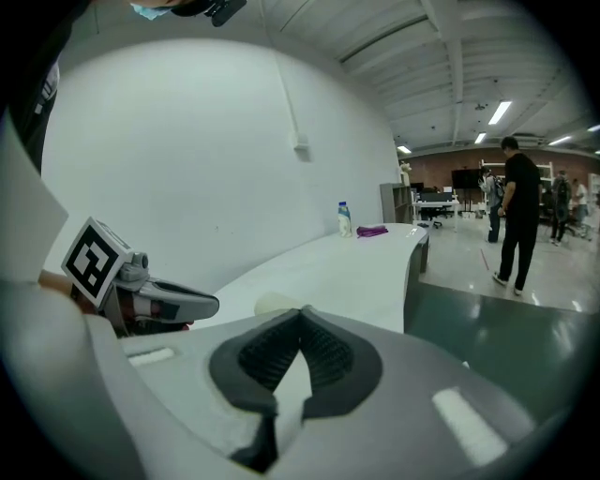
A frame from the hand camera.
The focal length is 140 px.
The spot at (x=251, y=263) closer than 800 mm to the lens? Yes
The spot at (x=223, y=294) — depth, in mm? 440 mm
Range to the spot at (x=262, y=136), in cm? 61.1 cm
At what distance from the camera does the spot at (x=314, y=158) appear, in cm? 81.7 cm
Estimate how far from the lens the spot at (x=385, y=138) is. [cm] 151.8 cm
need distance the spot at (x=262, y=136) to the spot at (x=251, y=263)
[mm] 638 mm
